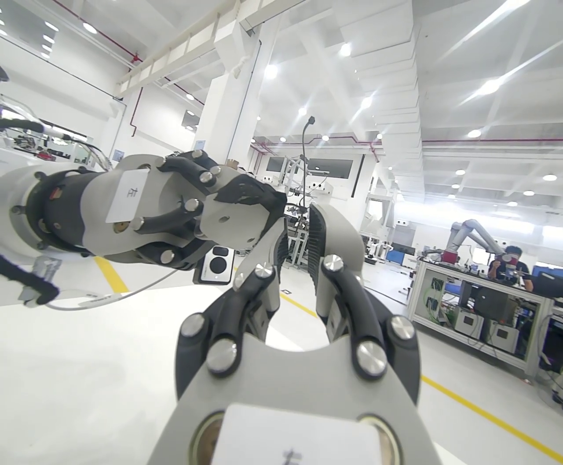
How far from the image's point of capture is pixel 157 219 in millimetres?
112

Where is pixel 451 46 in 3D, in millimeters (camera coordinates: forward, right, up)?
(3247, 2530, 2835)

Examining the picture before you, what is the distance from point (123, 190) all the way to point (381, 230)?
655.9 cm

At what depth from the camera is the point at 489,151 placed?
4741 mm

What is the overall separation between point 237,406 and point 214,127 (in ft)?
18.05

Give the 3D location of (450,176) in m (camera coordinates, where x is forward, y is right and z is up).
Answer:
(5.763, 4.483, 1.214)

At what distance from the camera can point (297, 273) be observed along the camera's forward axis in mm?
3781

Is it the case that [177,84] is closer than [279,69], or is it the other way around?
[279,69]

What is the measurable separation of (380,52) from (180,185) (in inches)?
171.88

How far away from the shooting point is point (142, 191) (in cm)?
12.8

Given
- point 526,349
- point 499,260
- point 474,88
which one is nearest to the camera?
point 526,349

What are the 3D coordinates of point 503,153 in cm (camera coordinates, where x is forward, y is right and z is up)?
(460.7, 482.6, 149.5)

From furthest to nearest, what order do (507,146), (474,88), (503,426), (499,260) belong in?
1. (507,146)
2. (474,88)
3. (499,260)
4. (503,426)

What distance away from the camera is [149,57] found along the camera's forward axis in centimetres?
491.4

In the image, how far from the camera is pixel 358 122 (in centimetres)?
516.9

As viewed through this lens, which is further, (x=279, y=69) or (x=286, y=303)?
(x=279, y=69)

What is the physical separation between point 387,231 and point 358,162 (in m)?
2.43

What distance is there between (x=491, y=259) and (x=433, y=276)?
120.6 cm

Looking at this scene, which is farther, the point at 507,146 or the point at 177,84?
the point at 177,84

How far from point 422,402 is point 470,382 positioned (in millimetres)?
804

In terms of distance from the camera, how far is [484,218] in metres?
5.31

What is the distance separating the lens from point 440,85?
3868mm

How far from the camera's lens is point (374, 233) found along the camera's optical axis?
613.3cm
